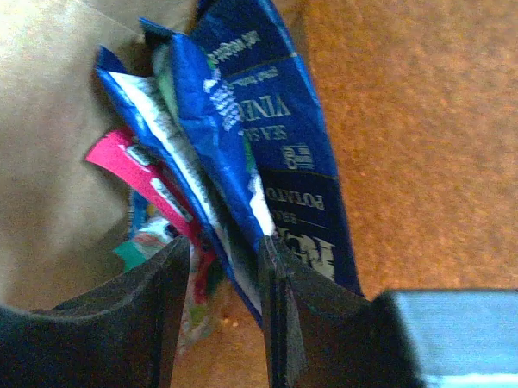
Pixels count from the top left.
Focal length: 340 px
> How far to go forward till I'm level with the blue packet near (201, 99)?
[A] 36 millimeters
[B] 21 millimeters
A
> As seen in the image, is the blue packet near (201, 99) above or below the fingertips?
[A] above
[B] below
A
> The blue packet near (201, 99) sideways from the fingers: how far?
8 millimeters left
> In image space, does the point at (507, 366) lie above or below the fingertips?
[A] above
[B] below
B
